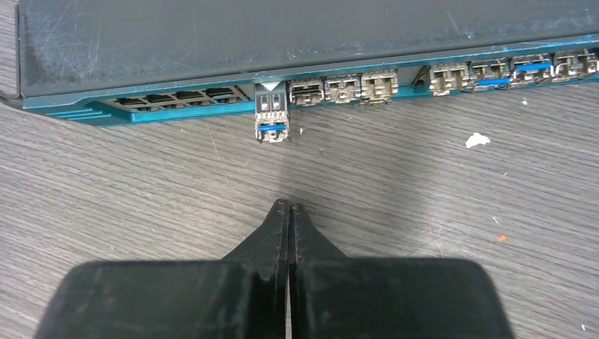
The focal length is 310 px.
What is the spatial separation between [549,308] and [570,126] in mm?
82

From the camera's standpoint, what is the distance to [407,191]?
145mm

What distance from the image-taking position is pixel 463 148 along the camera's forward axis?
0.143 m

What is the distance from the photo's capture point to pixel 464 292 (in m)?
0.033

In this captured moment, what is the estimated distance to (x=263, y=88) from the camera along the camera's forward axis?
122mm

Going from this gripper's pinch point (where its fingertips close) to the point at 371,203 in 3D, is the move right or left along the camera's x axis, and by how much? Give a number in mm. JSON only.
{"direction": "right", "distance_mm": 40}

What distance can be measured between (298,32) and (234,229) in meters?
0.097

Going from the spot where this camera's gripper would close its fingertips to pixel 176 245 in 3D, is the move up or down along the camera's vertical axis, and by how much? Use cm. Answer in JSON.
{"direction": "down", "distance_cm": 2.0}

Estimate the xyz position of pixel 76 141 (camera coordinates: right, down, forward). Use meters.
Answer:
(-0.124, -0.018, 0.171)

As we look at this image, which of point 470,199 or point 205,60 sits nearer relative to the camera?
point 205,60

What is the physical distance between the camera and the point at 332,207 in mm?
150

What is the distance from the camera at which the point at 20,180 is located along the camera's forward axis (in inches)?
6.90

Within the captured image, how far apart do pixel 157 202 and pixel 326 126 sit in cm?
9.8

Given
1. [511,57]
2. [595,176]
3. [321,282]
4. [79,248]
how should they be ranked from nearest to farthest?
1. [321,282]
2. [511,57]
3. [595,176]
4. [79,248]

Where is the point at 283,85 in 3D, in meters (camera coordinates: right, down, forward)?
(-0.005, -0.034, 0.120)

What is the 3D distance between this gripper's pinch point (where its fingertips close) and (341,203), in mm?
26

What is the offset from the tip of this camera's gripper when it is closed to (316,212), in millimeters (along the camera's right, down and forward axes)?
(13, 1, 2)

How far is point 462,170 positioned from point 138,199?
0.165 meters

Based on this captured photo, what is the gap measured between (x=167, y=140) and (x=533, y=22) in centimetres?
16.4

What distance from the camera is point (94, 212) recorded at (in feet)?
0.550

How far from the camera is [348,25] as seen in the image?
109mm

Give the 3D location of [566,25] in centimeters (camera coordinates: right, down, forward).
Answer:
(8.9, -4.9, 9.9)

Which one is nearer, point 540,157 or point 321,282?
point 321,282

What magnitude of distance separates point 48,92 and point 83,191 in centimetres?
6.5

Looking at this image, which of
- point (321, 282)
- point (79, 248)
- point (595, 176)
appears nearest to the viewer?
point (321, 282)

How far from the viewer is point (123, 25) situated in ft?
0.397

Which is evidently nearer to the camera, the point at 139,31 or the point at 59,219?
the point at 139,31
